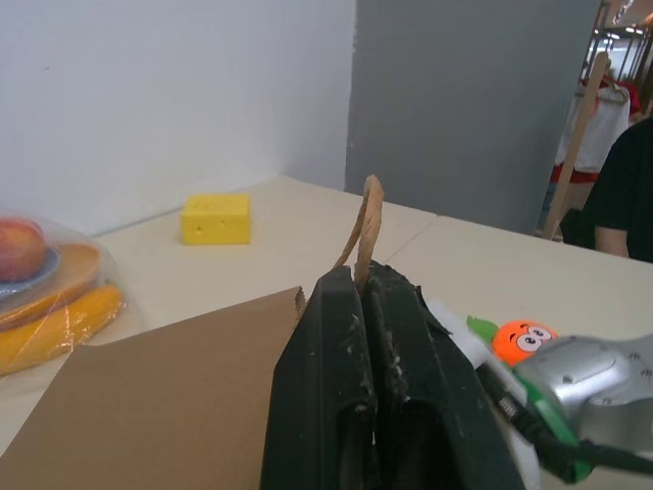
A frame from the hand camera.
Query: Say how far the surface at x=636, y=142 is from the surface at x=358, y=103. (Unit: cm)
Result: 63.8
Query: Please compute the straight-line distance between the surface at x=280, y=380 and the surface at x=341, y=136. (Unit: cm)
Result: 105.9
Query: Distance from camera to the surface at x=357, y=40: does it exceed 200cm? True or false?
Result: False.
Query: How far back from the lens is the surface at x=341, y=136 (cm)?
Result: 107.4
